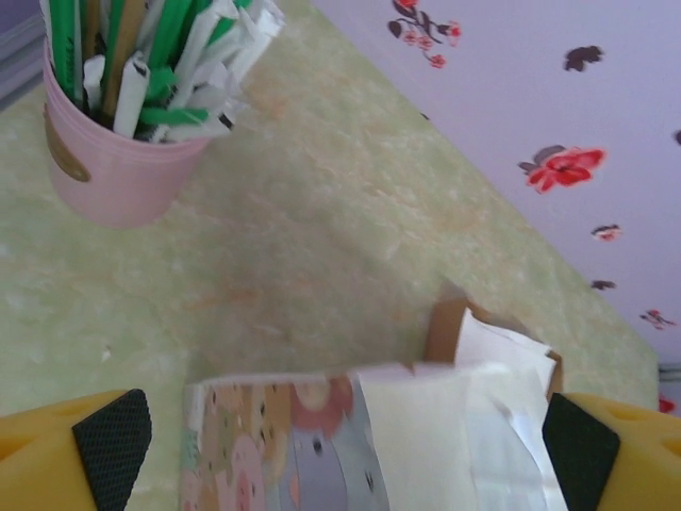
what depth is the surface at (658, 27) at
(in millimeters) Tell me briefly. The surface at (658, 27) appears at a camera distance of 465 mm.
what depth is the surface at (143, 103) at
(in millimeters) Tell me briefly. The surface at (143, 103) appears at a camera distance of 217 mm.
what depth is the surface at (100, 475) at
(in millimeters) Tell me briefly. The surface at (100, 475) appears at a camera distance of 77 mm.
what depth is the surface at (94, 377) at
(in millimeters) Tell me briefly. The surface at (94, 377) appears at a camera distance of 335 mm.
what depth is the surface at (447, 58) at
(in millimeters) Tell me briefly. The surface at (447, 58) appears at a camera distance of 583 mm.
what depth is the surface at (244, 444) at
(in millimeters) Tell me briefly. The surface at (244, 444) appears at a camera distance of 242 mm.
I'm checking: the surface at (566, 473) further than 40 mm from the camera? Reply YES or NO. YES
